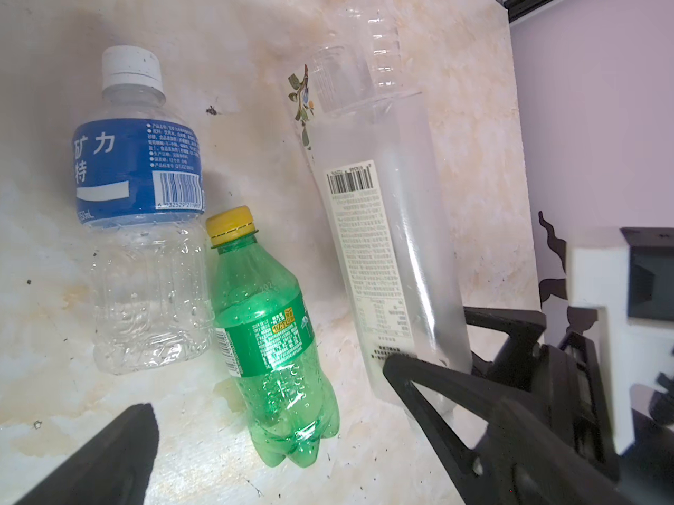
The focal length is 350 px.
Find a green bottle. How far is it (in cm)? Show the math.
Position in the image: (263, 323)
Edge pixels: (224, 212), (308, 465)
Size in pixels = sqrt((308 - 224)^2 + (465 - 212)^2) = 267 px
Actual size: about 16.6 cm
Depth = focal length * actual size / size in pixels = 350 * 16.6 / 267 = 21.8 cm
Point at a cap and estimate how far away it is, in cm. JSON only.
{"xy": [130, 63], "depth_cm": 19.2}
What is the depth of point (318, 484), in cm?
29.3
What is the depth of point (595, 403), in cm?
16.9
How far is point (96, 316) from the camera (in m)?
0.21
